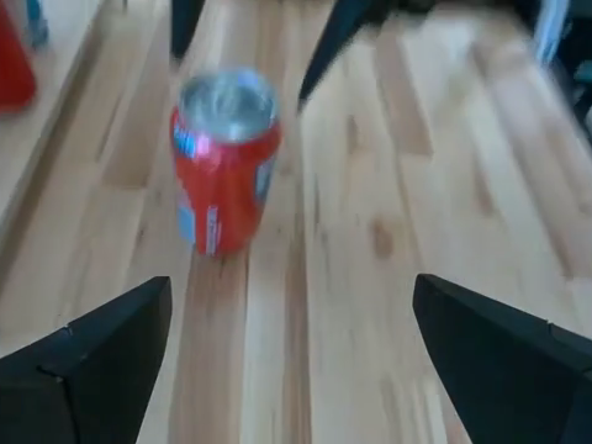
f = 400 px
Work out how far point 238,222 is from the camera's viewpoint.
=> 25.5 centimetres
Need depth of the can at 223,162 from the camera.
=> 20.9 centimetres
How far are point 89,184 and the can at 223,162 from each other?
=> 16.3 centimetres
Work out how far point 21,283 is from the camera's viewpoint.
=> 25.5 centimetres
